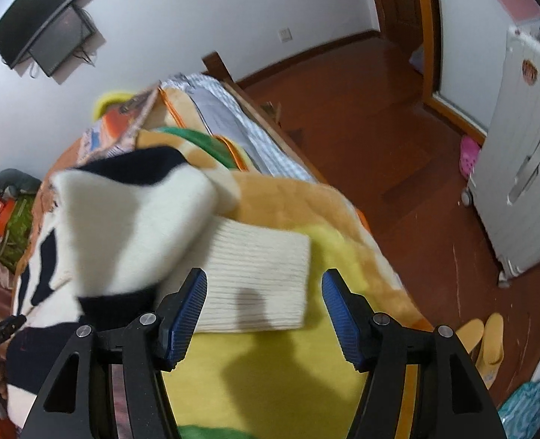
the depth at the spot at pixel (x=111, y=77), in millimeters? Around 965 millimeters
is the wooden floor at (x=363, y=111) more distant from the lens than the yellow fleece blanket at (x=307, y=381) Yep
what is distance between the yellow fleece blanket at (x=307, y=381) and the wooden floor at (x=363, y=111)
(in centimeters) Around 113.2 centimeters
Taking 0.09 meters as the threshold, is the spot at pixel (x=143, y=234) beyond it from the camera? Yep
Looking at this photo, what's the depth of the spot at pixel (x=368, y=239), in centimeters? Around 18.2 centimeters
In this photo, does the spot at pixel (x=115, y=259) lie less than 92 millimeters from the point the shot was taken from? Nope
